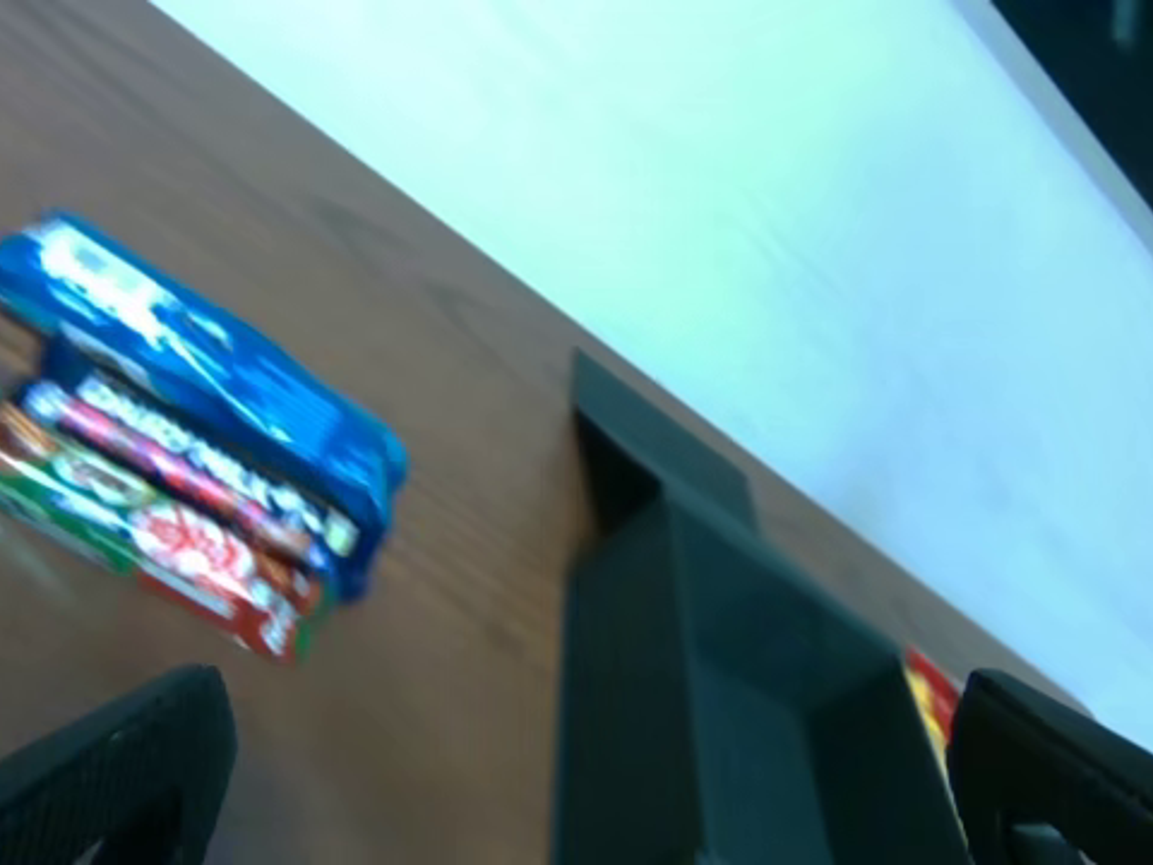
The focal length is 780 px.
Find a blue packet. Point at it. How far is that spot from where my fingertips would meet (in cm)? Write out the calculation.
Where the fingertips would meet: at (577, 709), depth ≈ 9.5 cm
Blue packet: at (58, 275), depth ≈ 27.3 cm
Ahead = object depth - fingertip depth = 27.3 - 9.5 = 17.8 cm
Right of the fingertips ≈ -18.5 cm
Down from the fingertips ≈ -9.0 cm
Total distance = sqrt(ahead^2 + right^2 + down^2) = sqrt(17.8^2 + (-18.5)^2 + (-9.0)^2) = 27.2 cm
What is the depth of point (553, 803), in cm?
32.4
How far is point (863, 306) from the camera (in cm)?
70.1
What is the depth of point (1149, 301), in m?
0.72
